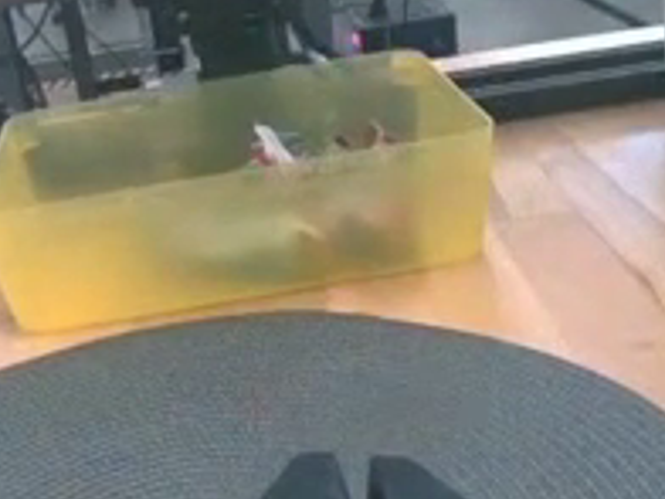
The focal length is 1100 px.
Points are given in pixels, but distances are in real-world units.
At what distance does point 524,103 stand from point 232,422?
1.333 feet

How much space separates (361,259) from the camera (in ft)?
1.787

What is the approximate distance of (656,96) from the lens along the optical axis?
75.8 cm

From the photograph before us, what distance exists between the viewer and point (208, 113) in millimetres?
684

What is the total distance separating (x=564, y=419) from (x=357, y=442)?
0.078 metres

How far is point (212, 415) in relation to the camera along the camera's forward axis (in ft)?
1.451

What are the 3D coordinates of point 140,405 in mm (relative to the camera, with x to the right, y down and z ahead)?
(-82, 67, 457)

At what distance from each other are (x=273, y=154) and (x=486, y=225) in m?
0.122

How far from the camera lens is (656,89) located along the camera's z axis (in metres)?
0.763

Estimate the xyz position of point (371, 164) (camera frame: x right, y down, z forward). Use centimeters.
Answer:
(1.8, -3.9, 52.1)

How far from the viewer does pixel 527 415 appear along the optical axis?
417mm

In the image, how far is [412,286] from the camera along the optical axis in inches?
21.02

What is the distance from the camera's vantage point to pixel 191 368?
1.578 feet

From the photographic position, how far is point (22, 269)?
52.2cm

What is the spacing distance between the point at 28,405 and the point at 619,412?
24.6cm

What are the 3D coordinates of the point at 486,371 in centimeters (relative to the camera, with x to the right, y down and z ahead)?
(6.3, 5.1, 44.9)

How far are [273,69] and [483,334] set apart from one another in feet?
0.916
